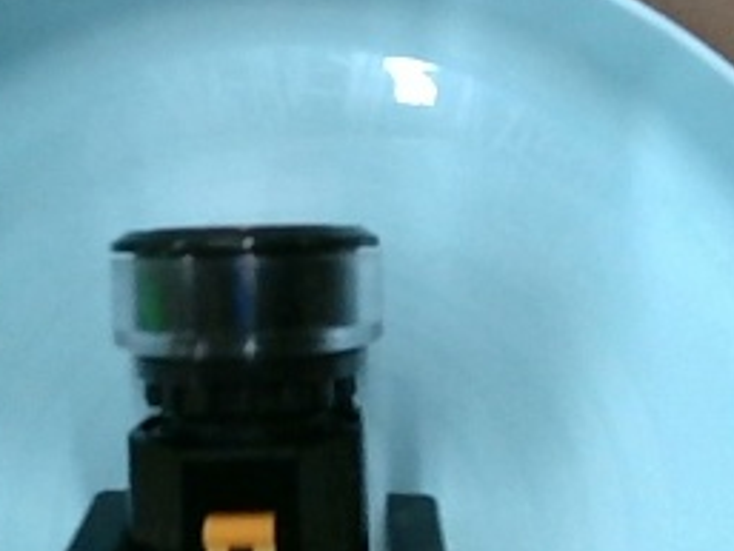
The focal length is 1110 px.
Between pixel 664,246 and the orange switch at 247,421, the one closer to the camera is the orange switch at 247,421.
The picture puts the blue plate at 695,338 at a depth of 16.5 centimeters.
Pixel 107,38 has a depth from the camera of 15.5 centimeters.
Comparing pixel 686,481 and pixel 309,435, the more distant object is pixel 686,481.
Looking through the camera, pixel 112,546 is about 14.6 centimeters away.
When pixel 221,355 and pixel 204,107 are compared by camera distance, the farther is pixel 204,107.
